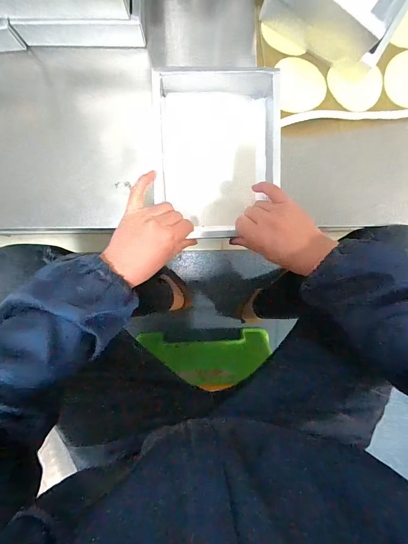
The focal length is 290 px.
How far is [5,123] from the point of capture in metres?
0.503

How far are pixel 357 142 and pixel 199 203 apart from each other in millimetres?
256

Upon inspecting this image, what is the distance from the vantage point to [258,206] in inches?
14.57

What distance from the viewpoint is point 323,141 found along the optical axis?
43.0 cm

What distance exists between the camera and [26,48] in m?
0.398

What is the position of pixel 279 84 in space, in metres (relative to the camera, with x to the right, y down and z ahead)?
(0.099, -0.245, 0.383)

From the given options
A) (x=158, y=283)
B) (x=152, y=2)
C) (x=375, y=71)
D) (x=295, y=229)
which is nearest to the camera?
(x=295, y=229)

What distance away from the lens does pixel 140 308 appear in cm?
74.0

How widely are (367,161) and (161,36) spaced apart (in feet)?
1.226

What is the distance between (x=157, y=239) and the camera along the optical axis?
0.332 metres

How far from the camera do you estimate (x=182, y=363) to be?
0.752 m

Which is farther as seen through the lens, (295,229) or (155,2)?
(155,2)

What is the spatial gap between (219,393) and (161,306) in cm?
36.0

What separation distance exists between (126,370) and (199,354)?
14.82 inches

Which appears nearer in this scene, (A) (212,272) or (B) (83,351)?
(B) (83,351)

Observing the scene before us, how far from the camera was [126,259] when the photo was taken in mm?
338

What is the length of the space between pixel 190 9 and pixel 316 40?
0.201 m

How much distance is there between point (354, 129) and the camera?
1.401ft

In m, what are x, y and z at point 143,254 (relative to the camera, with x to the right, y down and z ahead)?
(-0.069, -0.020, 0.335)

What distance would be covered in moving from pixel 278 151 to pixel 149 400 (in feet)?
1.254

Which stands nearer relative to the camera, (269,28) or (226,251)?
(269,28)

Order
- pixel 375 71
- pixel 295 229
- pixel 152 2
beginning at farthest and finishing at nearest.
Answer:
pixel 152 2
pixel 375 71
pixel 295 229

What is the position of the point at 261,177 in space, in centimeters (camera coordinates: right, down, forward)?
(8.2, -13.4, 41.5)
